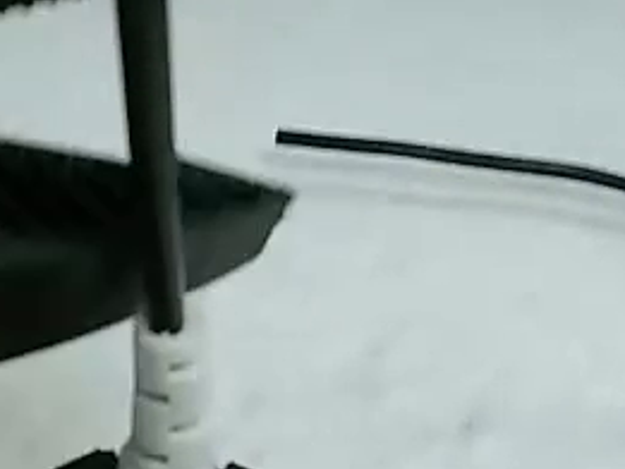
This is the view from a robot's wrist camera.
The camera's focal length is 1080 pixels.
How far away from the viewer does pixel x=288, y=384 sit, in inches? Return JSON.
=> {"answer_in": 11.7}
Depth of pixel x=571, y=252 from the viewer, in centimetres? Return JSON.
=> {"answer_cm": 34.1}
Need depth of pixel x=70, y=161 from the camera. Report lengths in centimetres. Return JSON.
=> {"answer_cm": 11.4}
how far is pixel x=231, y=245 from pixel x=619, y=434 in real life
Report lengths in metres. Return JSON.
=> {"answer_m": 0.189}
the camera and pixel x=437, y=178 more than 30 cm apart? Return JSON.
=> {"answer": true}
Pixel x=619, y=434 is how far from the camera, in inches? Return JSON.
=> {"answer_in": 11.3}
